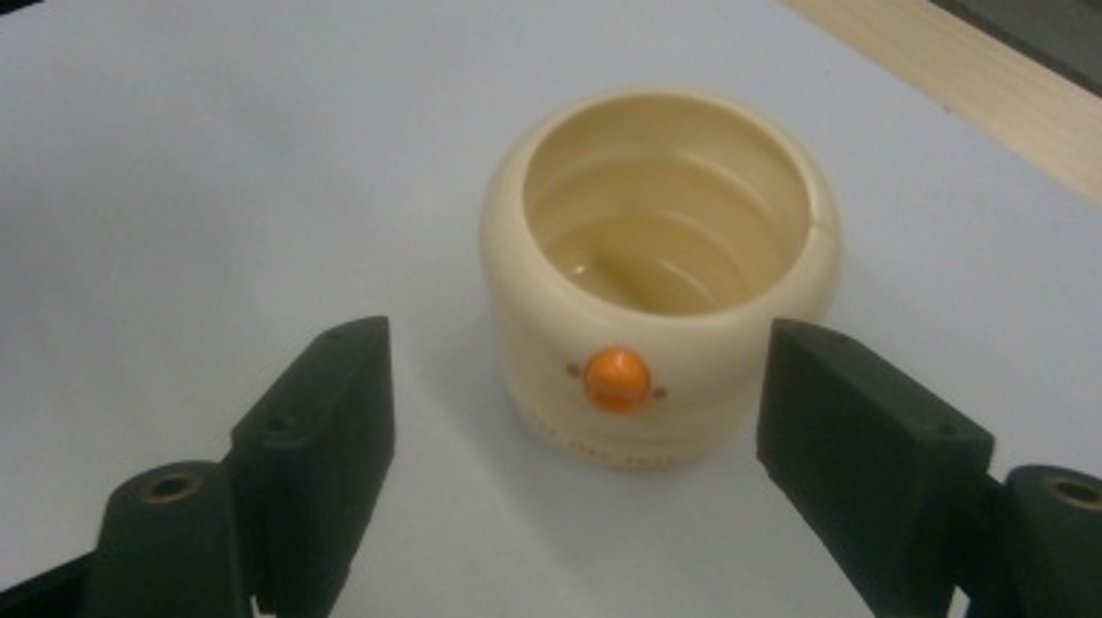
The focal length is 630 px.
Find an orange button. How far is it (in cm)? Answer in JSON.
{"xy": [617, 372], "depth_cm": 15.9}
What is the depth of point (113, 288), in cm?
28.5
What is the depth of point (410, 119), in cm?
33.1
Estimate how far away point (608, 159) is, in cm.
21.2
